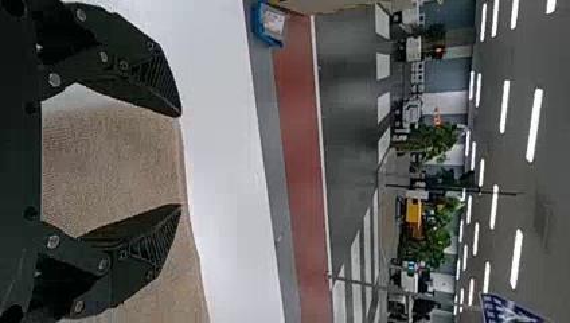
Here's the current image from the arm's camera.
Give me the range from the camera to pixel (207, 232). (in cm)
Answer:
35.8
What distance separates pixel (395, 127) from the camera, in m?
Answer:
9.089
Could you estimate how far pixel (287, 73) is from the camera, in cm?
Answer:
251.8
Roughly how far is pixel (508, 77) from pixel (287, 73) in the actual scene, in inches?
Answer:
272.4
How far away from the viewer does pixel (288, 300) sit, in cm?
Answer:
282.3
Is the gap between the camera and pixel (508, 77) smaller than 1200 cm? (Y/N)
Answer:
Y
